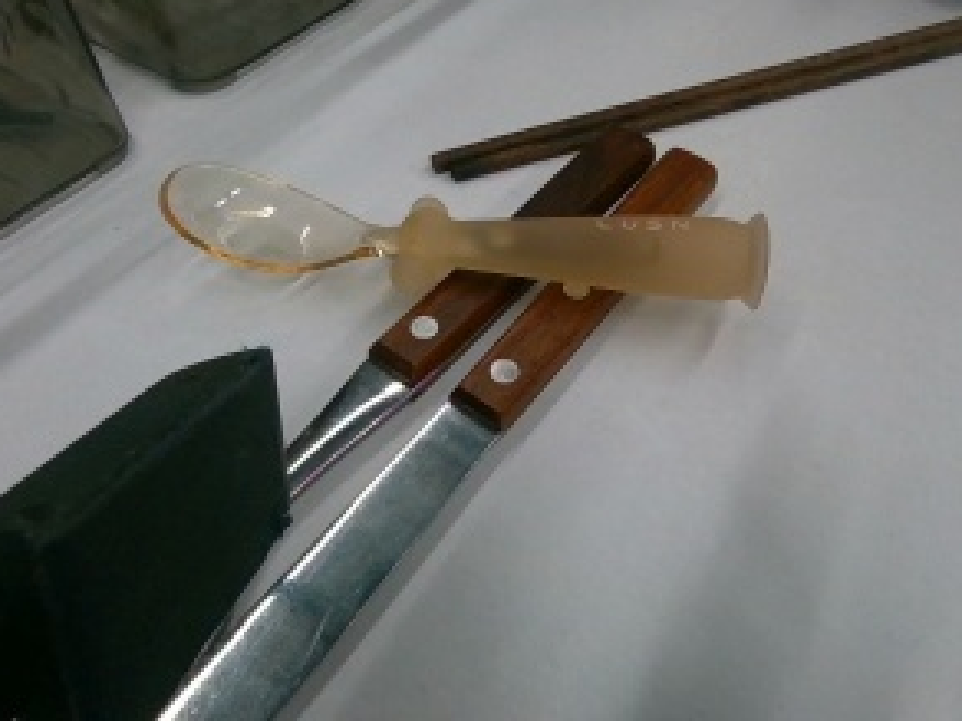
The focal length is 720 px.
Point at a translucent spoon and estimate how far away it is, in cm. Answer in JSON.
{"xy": [275, 232], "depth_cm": 15.8}
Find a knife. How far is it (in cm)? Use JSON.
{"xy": [261, 663], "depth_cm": 11.3}
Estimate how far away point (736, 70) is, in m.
0.240
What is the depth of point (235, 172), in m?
0.159
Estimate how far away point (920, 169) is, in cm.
21.4
